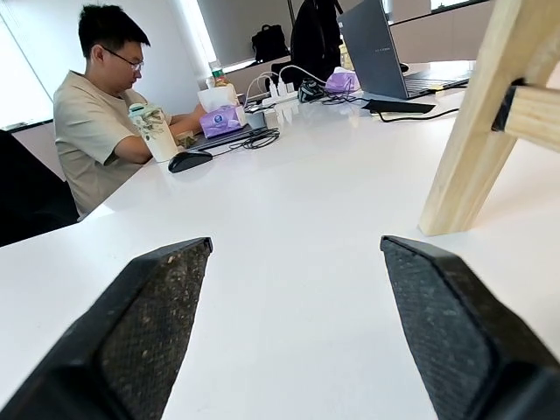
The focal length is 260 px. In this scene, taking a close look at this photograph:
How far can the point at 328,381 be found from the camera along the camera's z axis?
0.151 metres

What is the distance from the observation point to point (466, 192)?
197 mm

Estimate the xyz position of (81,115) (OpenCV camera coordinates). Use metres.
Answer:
(-0.645, -0.350, 0.832)

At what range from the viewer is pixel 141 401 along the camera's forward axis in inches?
2.27

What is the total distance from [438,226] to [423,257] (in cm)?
17.8

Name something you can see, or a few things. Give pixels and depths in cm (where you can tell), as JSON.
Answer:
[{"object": "crossbar", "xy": [535, 119], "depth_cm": 13.2}, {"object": "open laptop", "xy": [377, 47]}]

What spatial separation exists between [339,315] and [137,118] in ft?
2.469

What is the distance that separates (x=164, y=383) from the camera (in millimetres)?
67

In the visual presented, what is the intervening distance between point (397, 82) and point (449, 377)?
0.733 m

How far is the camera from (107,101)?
36.31 inches

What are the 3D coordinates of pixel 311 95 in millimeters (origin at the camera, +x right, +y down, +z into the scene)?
(97, -513, 1041)

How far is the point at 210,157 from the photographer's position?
2.199 feet

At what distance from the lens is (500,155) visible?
0.573ft

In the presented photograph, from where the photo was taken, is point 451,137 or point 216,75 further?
point 216,75

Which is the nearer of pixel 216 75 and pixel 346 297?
pixel 346 297

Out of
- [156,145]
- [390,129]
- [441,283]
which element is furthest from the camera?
[156,145]

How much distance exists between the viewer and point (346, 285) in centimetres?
21.2

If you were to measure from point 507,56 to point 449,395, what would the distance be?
0.165 m
